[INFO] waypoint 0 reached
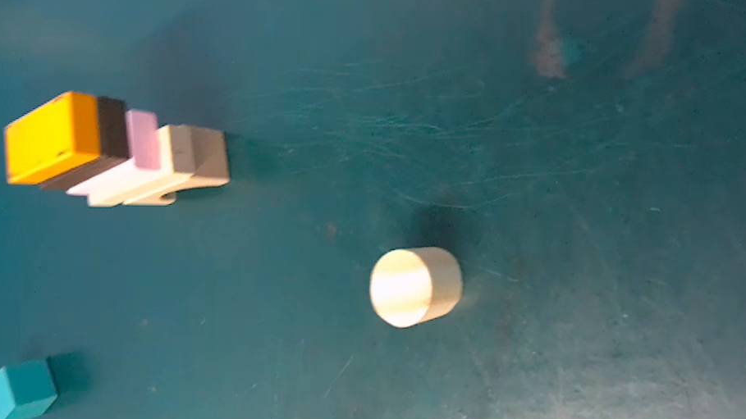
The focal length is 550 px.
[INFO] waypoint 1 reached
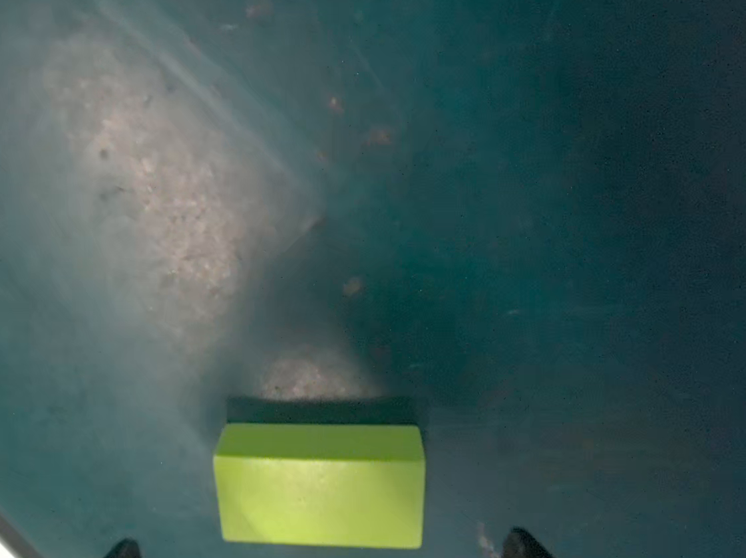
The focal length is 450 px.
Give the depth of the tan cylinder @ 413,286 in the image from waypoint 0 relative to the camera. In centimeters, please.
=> 22.9
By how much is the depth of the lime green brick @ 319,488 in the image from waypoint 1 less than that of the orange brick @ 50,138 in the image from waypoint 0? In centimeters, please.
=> 15.2
